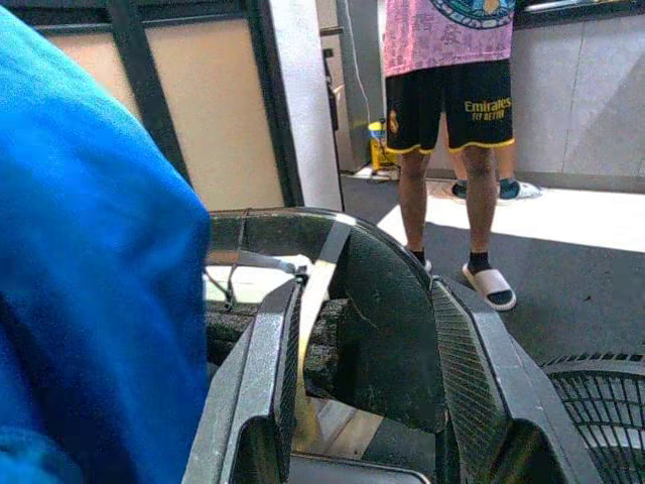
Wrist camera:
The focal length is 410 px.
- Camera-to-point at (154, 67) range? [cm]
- 82.0 cm from the camera.
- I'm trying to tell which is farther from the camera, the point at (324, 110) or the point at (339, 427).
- Probably the point at (324, 110).
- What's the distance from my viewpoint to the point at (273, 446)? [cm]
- It's about 7.1 cm away.
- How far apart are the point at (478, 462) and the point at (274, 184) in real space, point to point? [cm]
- Somewhere around 102.3 cm.
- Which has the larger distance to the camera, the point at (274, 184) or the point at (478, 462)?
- I think the point at (274, 184).
